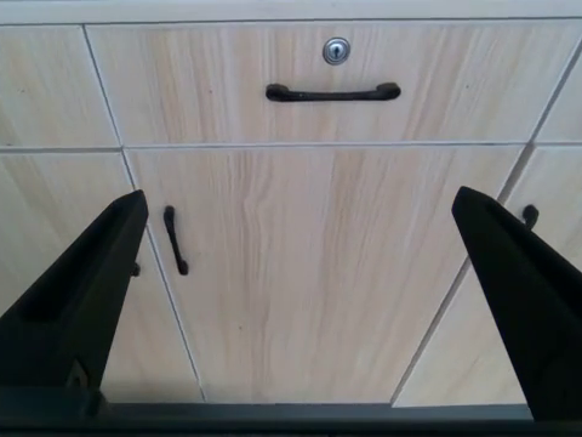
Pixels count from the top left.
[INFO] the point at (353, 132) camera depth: 40.0 cm
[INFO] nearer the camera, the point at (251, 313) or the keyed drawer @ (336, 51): the keyed drawer @ (336, 51)
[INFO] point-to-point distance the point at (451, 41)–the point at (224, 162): 23.3 cm
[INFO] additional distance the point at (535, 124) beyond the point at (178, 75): 7.9 cm
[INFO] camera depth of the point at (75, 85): 33.7 cm
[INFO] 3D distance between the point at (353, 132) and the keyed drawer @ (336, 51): 9.0 cm
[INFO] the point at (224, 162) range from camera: 41.2 cm
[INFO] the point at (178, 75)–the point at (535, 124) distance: 35.4 cm
